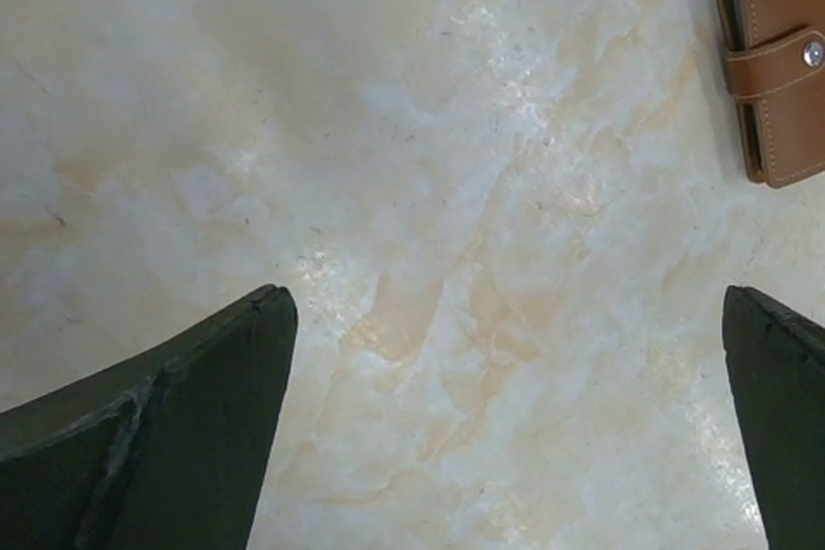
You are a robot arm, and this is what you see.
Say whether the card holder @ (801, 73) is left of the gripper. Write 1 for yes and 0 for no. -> 0
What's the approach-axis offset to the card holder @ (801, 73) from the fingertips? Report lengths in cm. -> About 15.3cm
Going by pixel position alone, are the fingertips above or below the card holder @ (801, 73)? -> Below
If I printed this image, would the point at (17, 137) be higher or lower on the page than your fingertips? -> Higher
